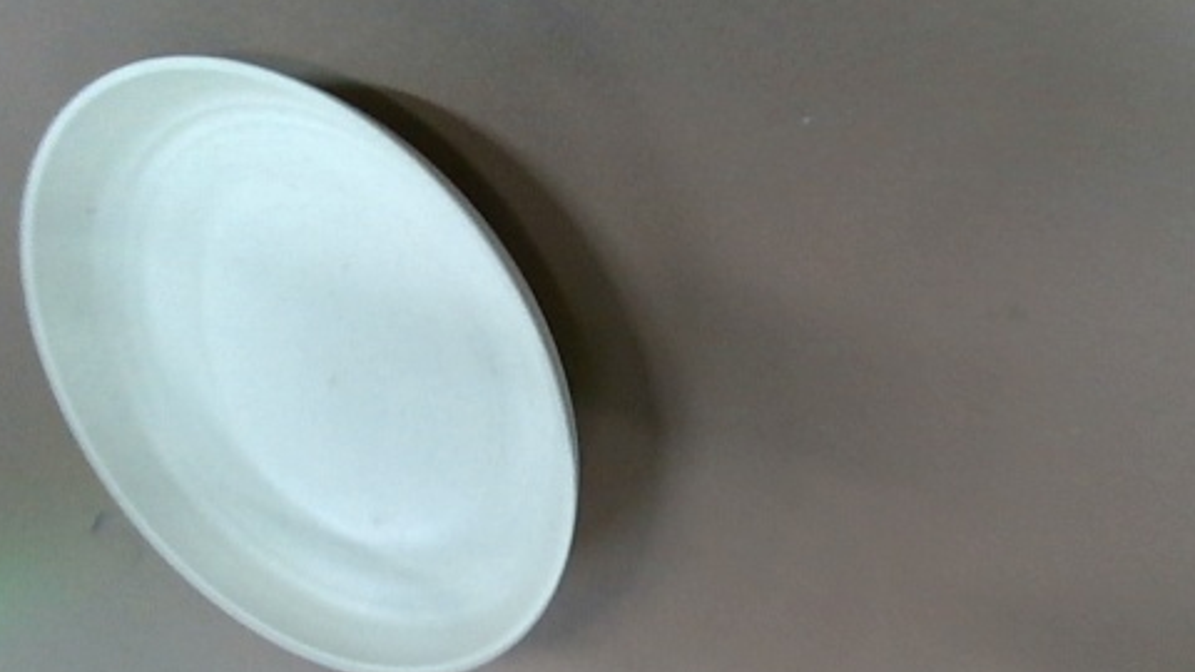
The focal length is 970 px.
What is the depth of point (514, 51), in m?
0.242
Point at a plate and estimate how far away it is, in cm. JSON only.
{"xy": [299, 354], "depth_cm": 30.9}
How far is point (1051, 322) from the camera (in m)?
0.224
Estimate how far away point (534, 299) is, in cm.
24.9
